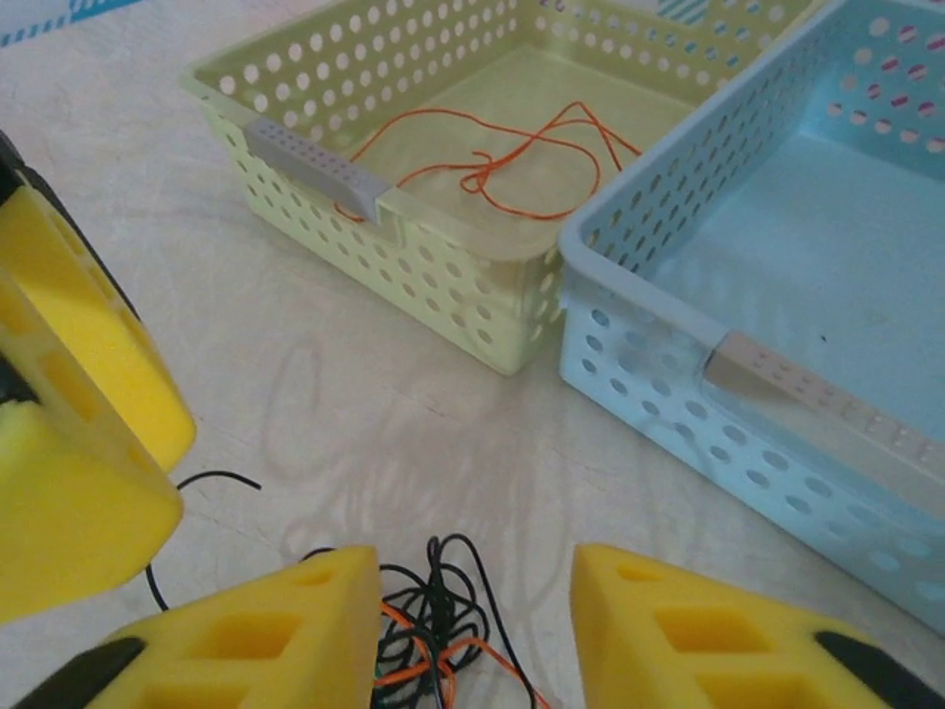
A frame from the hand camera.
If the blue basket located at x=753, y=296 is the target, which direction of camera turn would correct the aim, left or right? Right
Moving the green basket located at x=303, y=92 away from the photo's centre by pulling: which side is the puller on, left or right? Left
